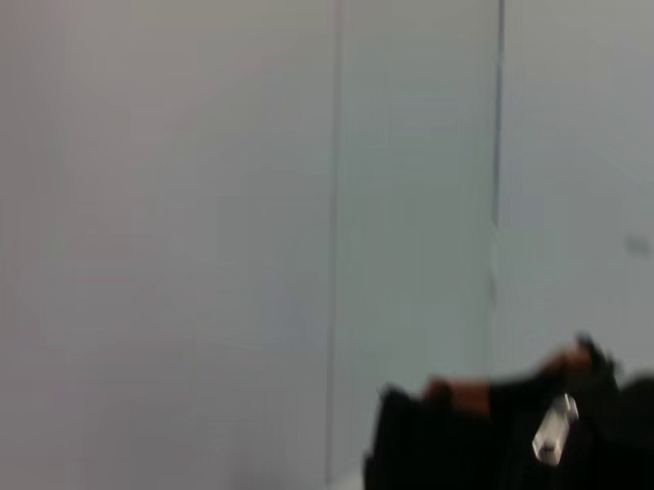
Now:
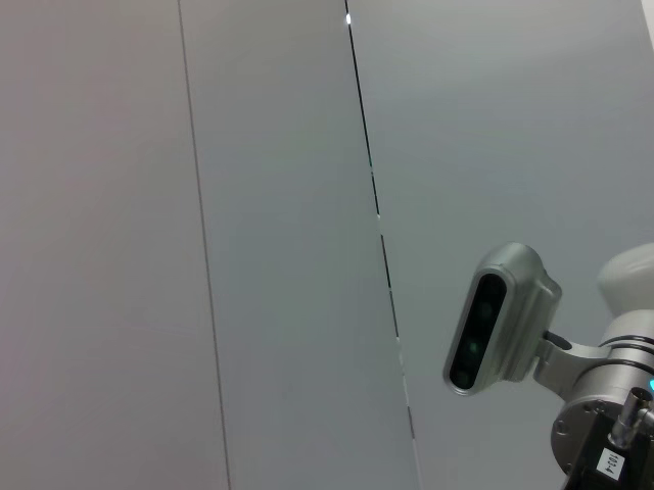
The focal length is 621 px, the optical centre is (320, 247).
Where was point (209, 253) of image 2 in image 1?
[338, 111]
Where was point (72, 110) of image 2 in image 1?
out of view
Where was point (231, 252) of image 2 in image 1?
[356, 113]
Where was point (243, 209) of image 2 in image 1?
[372, 74]
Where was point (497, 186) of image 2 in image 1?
[626, 78]
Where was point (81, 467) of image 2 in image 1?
[223, 269]
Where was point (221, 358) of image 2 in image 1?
[337, 206]
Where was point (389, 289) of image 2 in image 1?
[496, 171]
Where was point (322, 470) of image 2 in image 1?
[409, 317]
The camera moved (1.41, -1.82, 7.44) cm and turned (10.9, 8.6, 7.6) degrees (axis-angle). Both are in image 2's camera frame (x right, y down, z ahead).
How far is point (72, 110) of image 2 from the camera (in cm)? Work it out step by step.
Match in image 1: out of view, so can't triangulate
Estimated depth ≈ 50.2 cm
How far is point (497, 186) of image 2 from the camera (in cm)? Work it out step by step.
Match in image 1: (626, 78)
Lens distortion: small
Without the rotation = (626, 78) rotated by (-10.9, -8.6, -7.6) degrees = (494, 177)
Disparity in y = 177 - 186 = -9 px, too small to triangulate
Estimated depth ≈ 85.6 cm
